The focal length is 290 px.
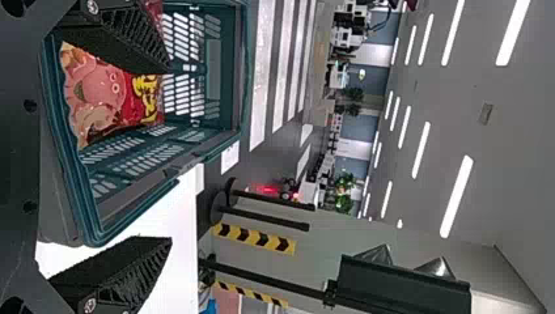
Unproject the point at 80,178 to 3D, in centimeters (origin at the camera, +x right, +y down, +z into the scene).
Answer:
(-12.9, 1.5, 18.5)

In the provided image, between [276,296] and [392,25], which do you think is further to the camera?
[392,25]

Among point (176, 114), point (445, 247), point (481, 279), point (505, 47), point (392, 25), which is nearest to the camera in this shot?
point (176, 114)

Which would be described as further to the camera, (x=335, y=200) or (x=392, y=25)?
(x=392, y=25)

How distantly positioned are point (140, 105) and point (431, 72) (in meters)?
7.244

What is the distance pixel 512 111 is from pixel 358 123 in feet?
37.726

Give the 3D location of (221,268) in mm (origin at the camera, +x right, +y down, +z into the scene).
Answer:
(-353, 717, 1791)

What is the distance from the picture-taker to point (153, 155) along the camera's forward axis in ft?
1.114

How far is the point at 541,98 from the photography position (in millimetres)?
2544

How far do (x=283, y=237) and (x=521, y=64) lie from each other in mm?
3045

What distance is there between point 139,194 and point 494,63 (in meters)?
4.485

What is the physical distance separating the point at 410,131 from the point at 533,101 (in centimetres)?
489.1

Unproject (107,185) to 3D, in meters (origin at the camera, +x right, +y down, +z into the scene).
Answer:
(-0.162, 0.028, 0.269)

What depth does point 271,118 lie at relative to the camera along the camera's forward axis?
3.986 meters

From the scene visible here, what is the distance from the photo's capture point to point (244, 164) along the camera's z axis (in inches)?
128.34

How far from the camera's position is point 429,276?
1610 millimetres

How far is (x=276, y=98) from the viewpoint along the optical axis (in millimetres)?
4106

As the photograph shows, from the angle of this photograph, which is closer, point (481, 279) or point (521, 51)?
point (481, 279)

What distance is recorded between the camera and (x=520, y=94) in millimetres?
2865

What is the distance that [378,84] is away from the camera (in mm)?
13409

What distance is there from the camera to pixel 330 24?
7287mm

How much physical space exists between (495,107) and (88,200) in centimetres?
415.0

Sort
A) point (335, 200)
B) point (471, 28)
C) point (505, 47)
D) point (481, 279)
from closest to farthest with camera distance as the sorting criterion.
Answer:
point (481, 279)
point (505, 47)
point (471, 28)
point (335, 200)
